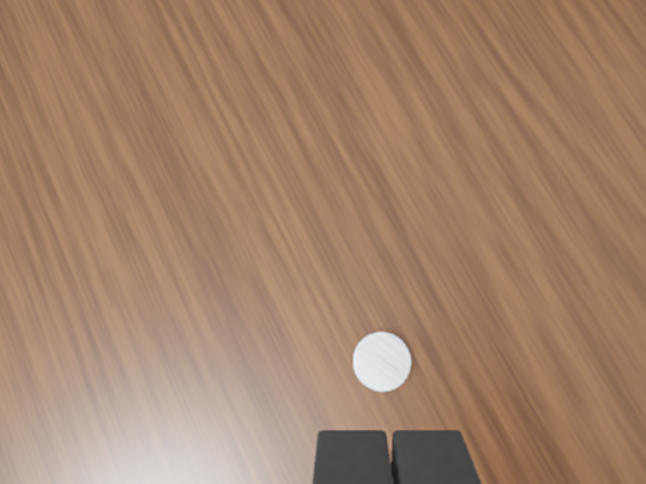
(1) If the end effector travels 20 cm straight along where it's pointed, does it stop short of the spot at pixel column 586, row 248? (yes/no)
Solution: No
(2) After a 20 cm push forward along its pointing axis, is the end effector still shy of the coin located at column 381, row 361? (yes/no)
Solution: No
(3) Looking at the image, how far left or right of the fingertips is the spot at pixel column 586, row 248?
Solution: 7.3 cm right
